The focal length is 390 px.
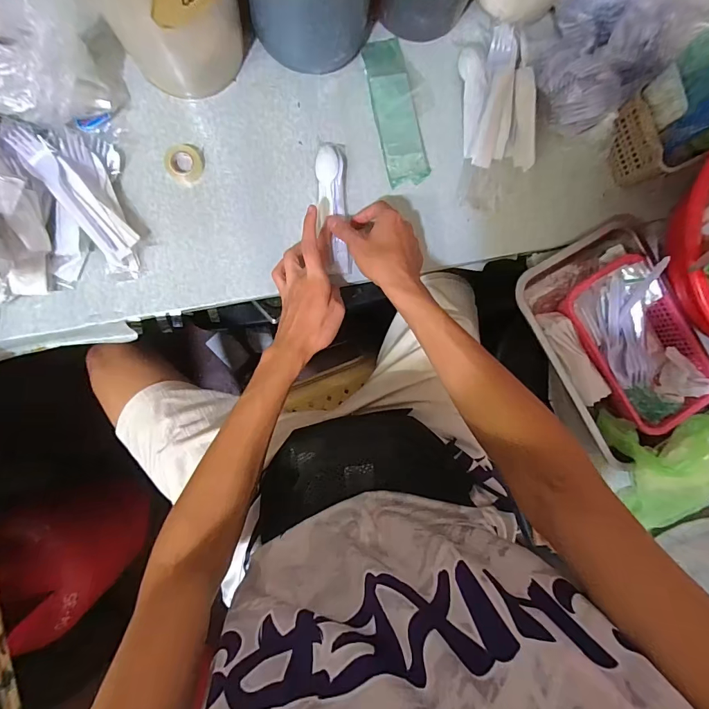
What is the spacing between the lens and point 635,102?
497 millimetres

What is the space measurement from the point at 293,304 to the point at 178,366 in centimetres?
86.0

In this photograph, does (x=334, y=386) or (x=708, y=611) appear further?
(x=334, y=386)

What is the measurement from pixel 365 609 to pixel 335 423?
0.256m

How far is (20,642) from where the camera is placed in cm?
68.5

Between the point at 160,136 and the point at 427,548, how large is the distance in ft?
1.883

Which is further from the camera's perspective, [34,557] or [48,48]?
[34,557]

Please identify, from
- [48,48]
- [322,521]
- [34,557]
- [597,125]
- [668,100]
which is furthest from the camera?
[34,557]

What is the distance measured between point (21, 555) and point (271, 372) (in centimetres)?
76.4

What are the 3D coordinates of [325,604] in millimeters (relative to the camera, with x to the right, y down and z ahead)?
(-22, 192, 300)

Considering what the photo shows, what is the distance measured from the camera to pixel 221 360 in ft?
3.942

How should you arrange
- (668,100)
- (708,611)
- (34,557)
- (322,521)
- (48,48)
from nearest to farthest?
(708,611) → (322,521) → (48,48) → (668,100) → (34,557)

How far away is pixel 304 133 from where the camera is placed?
528 millimetres

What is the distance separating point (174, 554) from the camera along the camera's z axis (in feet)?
1.111

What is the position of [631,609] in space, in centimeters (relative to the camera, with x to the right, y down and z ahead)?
(16.6, 15.3, 23.5)

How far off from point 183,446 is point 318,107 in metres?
0.488

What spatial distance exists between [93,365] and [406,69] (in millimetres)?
629

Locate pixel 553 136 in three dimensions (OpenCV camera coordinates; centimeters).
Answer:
(28.2, -30.9, 55.4)

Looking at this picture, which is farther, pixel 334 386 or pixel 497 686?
pixel 334 386

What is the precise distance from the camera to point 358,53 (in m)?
0.526

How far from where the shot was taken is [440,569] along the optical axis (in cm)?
28.7

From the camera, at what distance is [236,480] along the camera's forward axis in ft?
1.275

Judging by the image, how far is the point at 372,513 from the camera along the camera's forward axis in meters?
0.364
